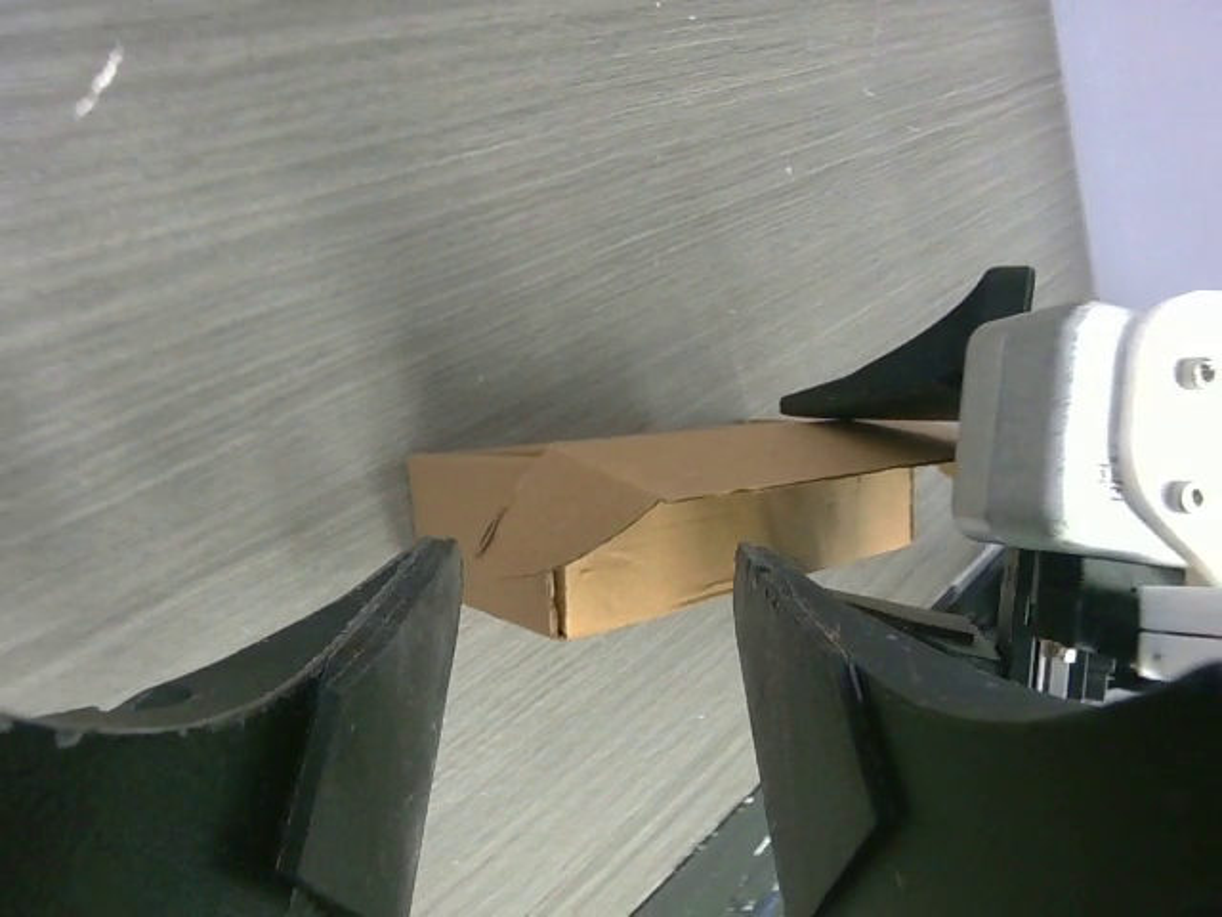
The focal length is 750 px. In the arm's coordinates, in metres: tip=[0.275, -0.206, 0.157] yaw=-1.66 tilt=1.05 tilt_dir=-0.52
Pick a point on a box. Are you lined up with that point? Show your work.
Box: at (592, 535)
Where the gripper would land if lowered vertically: (358, 525)
Error right in the picture ~ 0.021 m
Error up in the picture ~ 0.001 m
Picture right, in the arm's axes = (cos(yaw), sin(yaw)) = (cos(-1.66), sin(-1.66)) = (-0.089, -0.996)
Picture up, in the arm's axes = (-sin(yaw), cos(yaw)) = (0.996, -0.089)
Move = error right * picture right + error up * picture up = 0.021 * (-0.089, -0.996) + 0.001 * (0.996, -0.089) = (-0.001, -0.021) m
Goal = tip + move = (0.275, -0.206) + (-0.001, -0.021) = (0.274, -0.227) m
Length of the move = sqrt((-0.001)**2 + (-0.021)**2) = 0.021 m
Lined up (within 0.02 m)? 0.021 >= 0.02, so no
